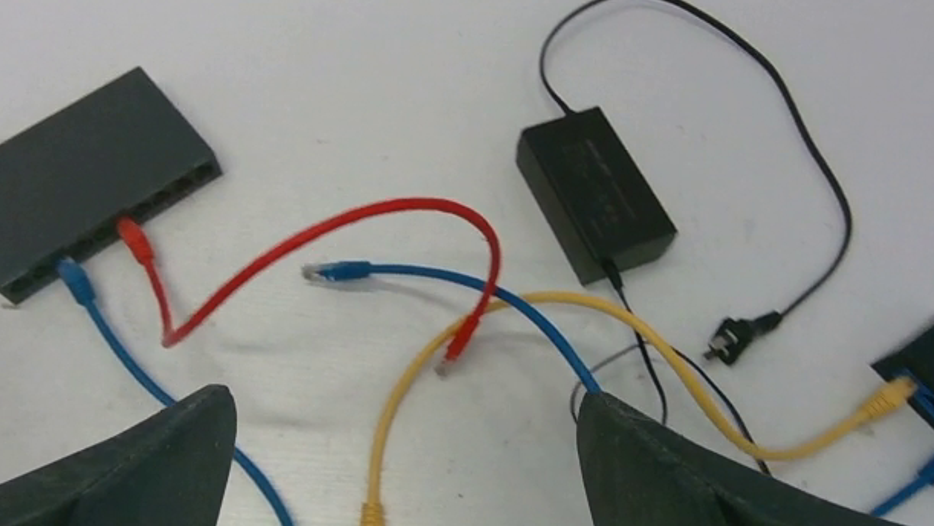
Suppose you tipped the photo onto its side so its top edge faced right. Which of the yellow plug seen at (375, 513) or the thin black power lead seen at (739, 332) would sit nearer the right edge? Answer: the thin black power lead
Counting the thin black power lead and the yellow plug, how many lie further right in the image than the yellow plug: one or none? Answer: one
If the arm is centered on the yellow plug and needs to be centered on the thin black power lead, does it move left or right in the camera view? Answer: right
Which edge of the photo, left or right, is the small black box seen at (613, 228) nearer to? Answer: right
Scanning the photo from its right edge to its left, does the centre come after or before the small black box seen at (613, 228)? Answer: after
